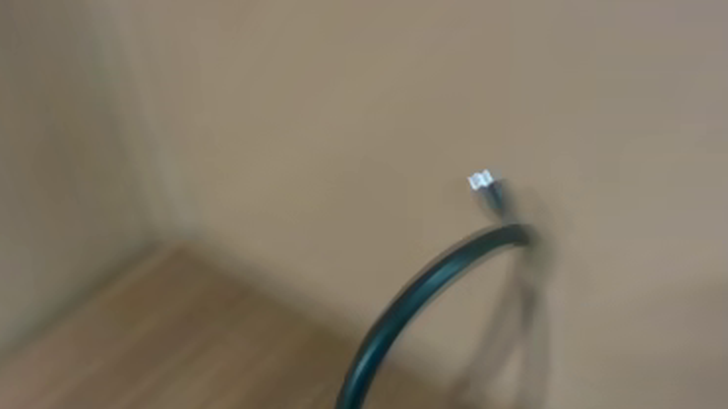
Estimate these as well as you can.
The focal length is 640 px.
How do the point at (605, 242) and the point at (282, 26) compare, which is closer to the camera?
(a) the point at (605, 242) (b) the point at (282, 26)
(a)
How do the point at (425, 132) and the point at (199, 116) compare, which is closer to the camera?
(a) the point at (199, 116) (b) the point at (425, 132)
(b)
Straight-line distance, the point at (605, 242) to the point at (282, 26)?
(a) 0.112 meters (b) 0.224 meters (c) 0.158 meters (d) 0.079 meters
(b)
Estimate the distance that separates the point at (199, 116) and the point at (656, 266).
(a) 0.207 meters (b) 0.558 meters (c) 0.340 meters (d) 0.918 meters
(c)
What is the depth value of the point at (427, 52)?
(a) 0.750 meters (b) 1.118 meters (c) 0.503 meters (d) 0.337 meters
(d)
